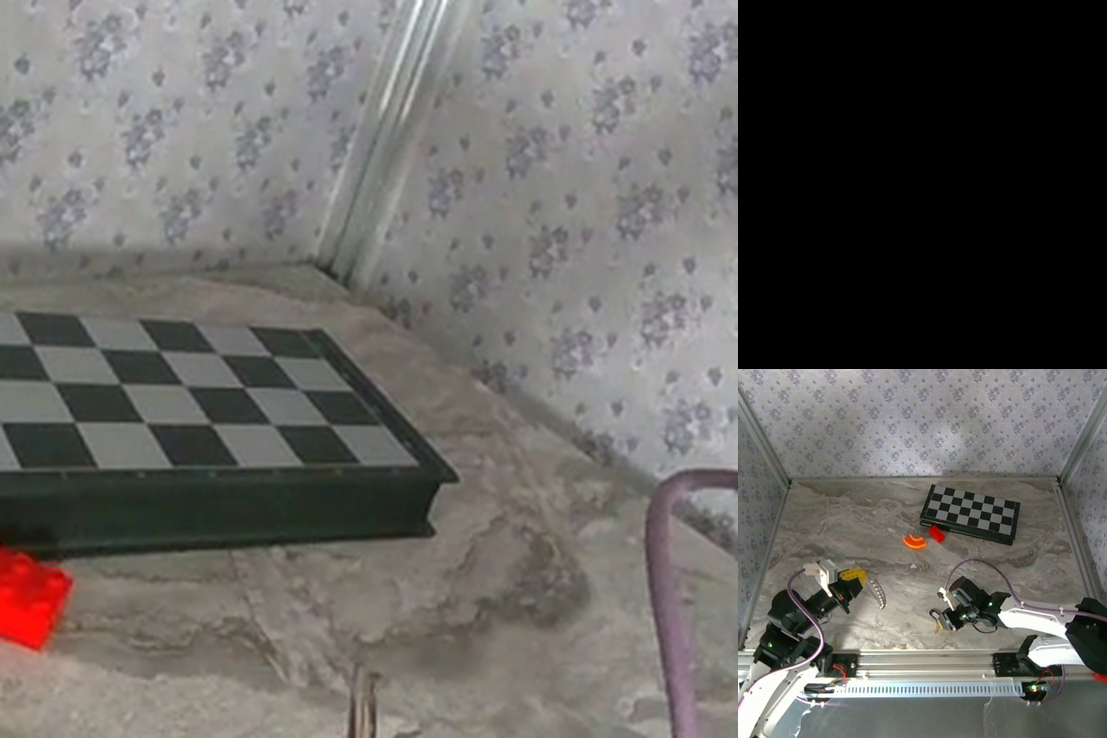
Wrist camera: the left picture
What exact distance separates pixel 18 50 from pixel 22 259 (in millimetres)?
156

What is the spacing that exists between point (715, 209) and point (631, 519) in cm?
24.9

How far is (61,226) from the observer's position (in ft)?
2.758

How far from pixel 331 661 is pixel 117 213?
0.453m

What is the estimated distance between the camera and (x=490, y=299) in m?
1.005

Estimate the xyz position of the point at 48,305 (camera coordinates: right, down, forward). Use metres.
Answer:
(-0.226, -0.044, 0.793)

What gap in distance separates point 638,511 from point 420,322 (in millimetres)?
318

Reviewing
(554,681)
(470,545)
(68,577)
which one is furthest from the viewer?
(470,545)

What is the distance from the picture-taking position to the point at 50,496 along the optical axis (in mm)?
527

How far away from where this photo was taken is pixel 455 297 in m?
1.027

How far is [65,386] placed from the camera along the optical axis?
609 mm

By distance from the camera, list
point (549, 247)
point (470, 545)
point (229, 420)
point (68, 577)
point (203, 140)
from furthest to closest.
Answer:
point (549, 247) > point (203, 140) > point (470, 545) > point (229, 420) > point (68, 577)

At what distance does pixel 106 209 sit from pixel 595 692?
50.8 centimetres

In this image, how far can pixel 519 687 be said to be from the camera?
1.909 feet

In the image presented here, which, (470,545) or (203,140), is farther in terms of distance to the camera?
(203,140)

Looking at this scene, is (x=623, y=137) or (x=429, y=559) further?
(x=623, y=137)

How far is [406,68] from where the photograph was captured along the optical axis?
1005 mm

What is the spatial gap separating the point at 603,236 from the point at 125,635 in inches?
22.13

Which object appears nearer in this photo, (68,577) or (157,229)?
(68,577)

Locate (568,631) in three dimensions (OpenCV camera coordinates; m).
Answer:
(0.113, 0.149, 0.641)

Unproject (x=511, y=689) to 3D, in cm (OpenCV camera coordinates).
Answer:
(7.2, 16.4, 57.6)

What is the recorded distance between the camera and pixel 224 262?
3.247ft

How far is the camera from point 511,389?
1.001 metres
